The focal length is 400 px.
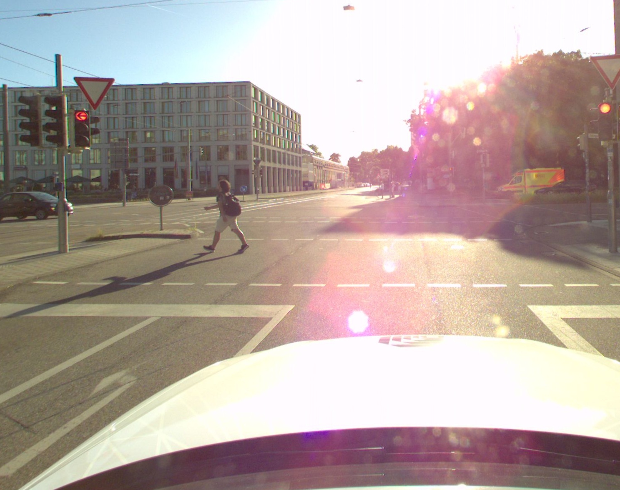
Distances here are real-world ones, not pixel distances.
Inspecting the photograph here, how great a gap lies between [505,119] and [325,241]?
128 ft

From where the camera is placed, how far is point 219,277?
753 cm

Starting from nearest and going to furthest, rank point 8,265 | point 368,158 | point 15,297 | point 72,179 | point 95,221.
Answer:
point 15,297 → point 8,265 → point 95,221 → point 368,158 → point 72,179

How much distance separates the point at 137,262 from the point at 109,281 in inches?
64.8

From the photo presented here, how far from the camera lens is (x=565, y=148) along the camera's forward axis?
119 ft

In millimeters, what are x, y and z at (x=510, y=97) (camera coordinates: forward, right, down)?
(38281, 21408, -15385)

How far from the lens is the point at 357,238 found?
1160 centimetres

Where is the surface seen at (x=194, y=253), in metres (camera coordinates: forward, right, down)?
(10.11, -2.44, 0.14)

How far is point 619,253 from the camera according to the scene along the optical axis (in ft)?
23.5

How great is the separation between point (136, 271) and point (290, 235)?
515cm

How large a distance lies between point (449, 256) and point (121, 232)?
11789 mm

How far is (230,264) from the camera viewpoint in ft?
28.3

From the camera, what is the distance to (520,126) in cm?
3664

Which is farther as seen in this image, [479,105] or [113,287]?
[479,105]

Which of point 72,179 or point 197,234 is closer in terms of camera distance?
point 197,234

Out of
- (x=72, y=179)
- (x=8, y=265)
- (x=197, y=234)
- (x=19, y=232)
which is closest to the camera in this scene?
(x=8, y=265)

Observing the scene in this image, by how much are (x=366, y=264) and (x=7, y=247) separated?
34.0ft

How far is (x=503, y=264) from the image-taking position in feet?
23.6

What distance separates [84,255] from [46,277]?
2.07 metres

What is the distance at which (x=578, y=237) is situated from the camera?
9.63 metres

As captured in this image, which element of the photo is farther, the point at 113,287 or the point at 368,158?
the point at 368,158

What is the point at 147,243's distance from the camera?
11.6m

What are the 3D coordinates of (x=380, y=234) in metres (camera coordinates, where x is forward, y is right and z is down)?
(12.43, 2.22, -0.29)
